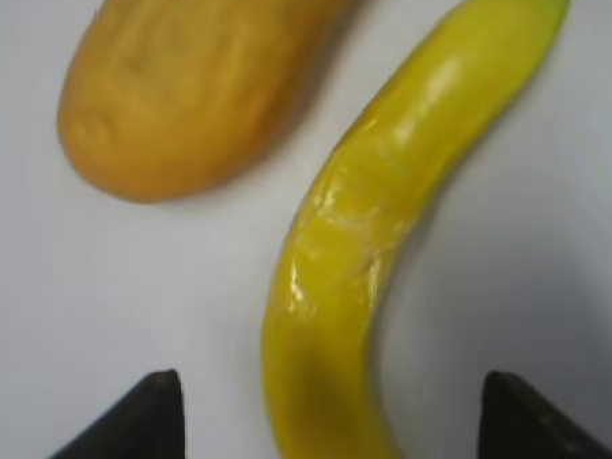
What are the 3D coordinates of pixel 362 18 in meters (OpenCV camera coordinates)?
(0.016, -0.060, 0.192)

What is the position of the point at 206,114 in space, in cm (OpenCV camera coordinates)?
(-2.5, -2.8, 16.6)

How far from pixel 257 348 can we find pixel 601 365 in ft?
0.33

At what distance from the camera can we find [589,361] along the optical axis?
0.19 m

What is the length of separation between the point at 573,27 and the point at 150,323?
151mm

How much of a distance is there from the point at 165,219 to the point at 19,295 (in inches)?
2.12

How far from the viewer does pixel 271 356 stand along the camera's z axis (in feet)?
0.61

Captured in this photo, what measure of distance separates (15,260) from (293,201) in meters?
0.09

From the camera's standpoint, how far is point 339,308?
181 millimetres

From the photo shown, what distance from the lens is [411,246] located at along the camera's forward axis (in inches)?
7.73

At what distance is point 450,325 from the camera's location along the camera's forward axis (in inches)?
7.74

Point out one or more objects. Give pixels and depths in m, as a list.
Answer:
- banana [355, 264]: 0.180 m
- dull orange-yellow oblong fruit [206, 60]: 0.163 m

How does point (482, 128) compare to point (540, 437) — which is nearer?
point (540, 437)

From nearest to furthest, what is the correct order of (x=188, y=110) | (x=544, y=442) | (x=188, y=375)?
1. (x=544, y=442)
2. (x=188, y=110)
3. (x=188, y=375)

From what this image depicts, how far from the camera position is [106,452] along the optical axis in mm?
88

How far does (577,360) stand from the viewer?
19.3cm

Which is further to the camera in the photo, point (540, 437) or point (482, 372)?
point (482, 372)

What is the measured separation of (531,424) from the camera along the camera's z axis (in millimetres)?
96
